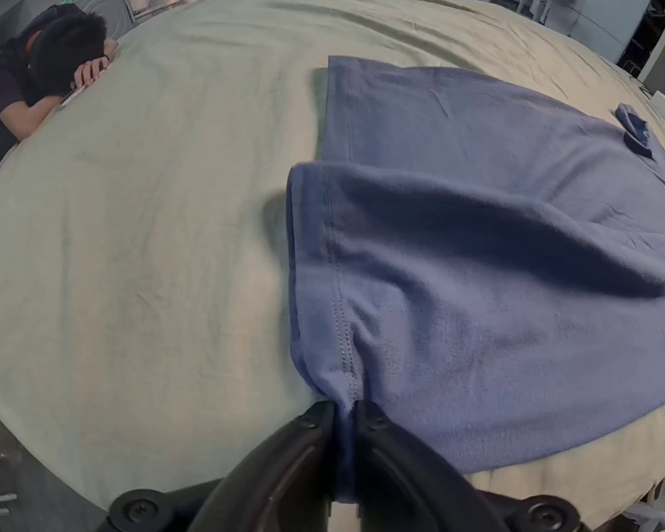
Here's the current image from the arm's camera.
Looking at pixel column 192, row 243 and pixel column 441, row 140, the camera sits closer to pixel column 192, row 243.
Looking at pixel column 283, row 173 and pixel column 160, row 332, the camera sits closer to pixel column 160, row 332.
From the lens, pixel column 518, row 338 is about 14 cm away.
The range from the camera to pixel column 325, row 170 is 15 cm.
Pixel column 449, row 437 appears at a camera distance of 12 cm.
From pixel column 325, row 170 to pixel column 441, row 140 it is 10 cm.
